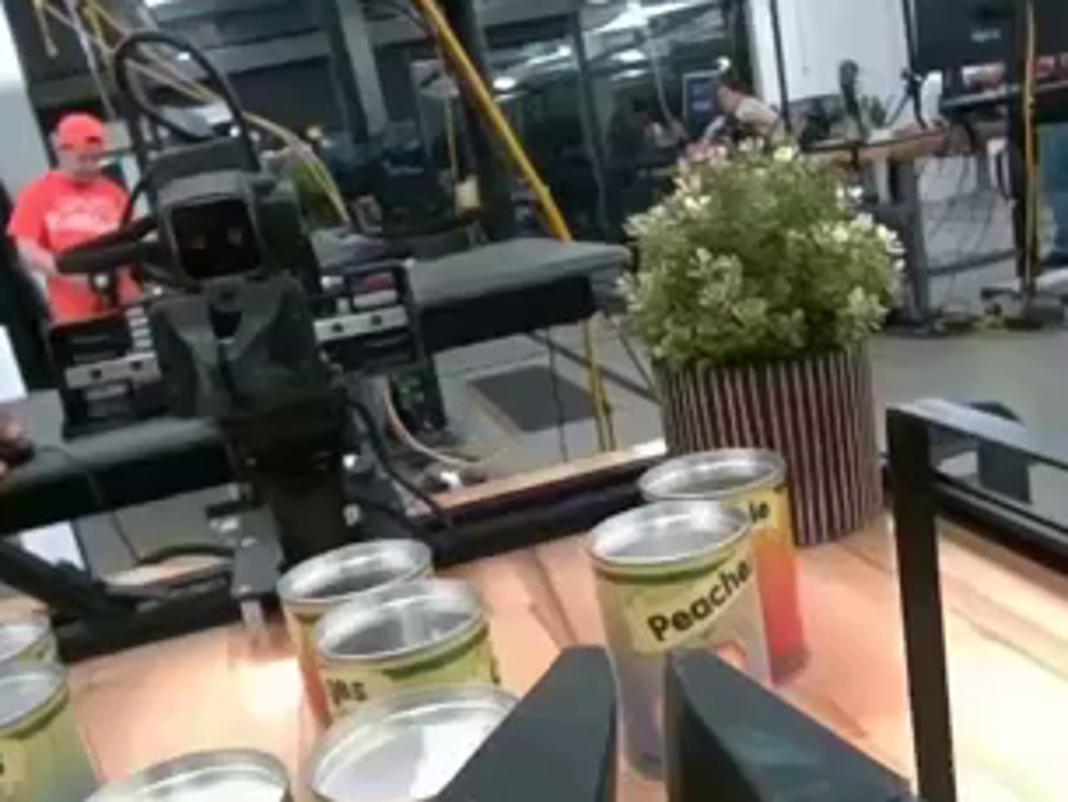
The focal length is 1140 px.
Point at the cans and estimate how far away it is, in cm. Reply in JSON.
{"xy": [414, 646], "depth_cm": 40.5}
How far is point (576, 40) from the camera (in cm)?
483.8
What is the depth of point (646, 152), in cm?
498.4
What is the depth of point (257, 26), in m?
4.547
